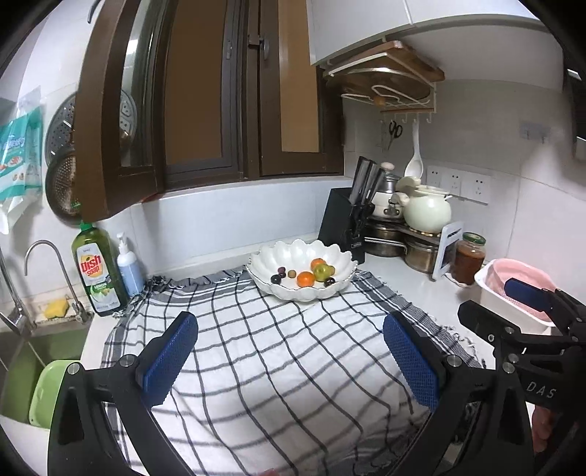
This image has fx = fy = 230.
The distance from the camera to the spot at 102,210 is 25.0 cm.
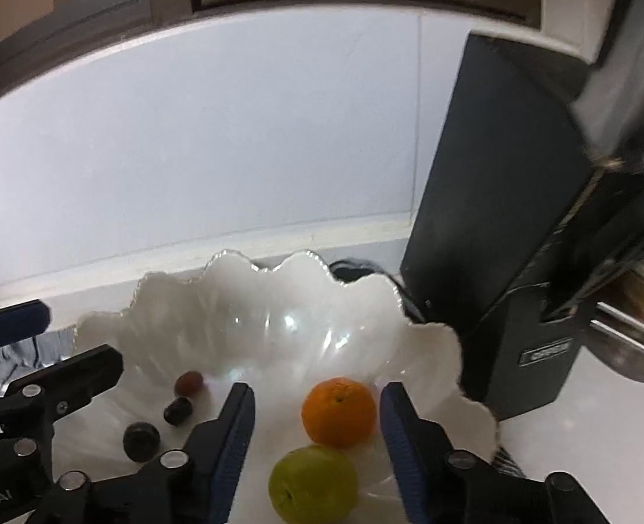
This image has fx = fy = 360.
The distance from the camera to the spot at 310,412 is 20.5 cm.
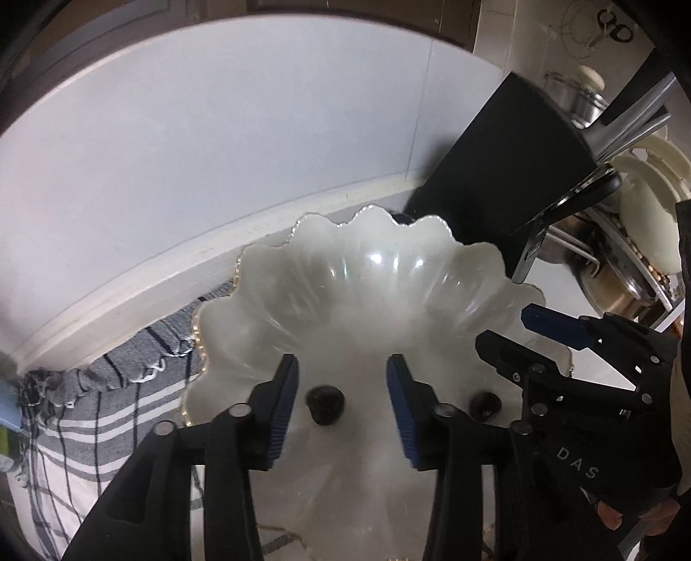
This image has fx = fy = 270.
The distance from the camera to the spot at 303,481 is 15.8 cm.
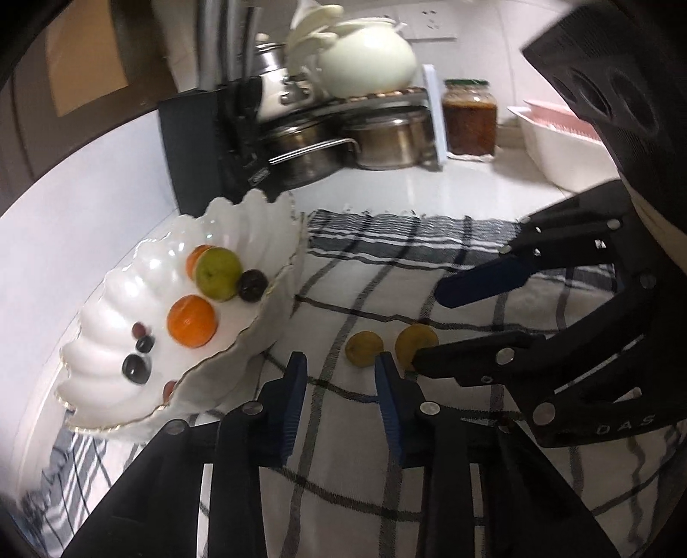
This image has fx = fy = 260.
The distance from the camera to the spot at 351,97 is 31.7 cm.
